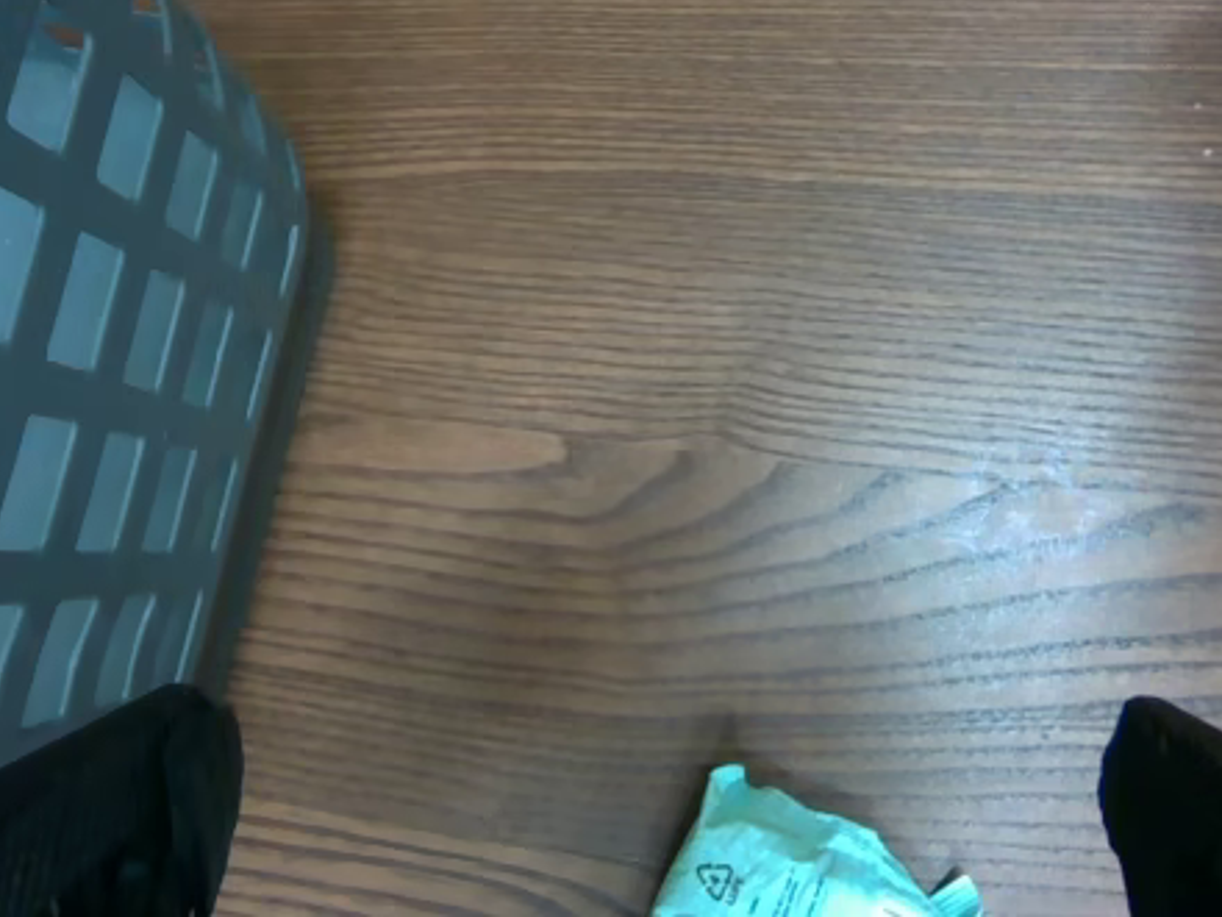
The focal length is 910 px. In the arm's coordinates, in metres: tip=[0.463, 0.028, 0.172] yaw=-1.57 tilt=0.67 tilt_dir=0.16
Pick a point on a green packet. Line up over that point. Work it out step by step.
Green packet: pixel (776, 860)
Going straight down, the gripper lands at: (729, 652)
Error right in the image ≈ 0.013 m
Error up in the image ≈ -0.051 m
Image right, in the arm's axes = (cos(yaw), sin(yaw)) = (cos(-1.57), sin(-1.57)) = (0.001, -1.000)
Image up, in the arm's axes = (-sin(yaw), cos(yaw)) = (1.000, 0.001)
Move = error right × image right + error up × image up = 0.013 × (0.001, -1.000) + (-0.051) × (1.000, 0.001) = (-0.051, -0.013) m
New position = tip + move = (0.463, 0.028) + (-0.051, -0.013) = (0.412, 0.015) m
Distance to move = √((-0.051)² + (-0.013)²) = 0.053 m
Lined up to begin with (within 0.02 m)? 0.053 ≥ 0.02, so no
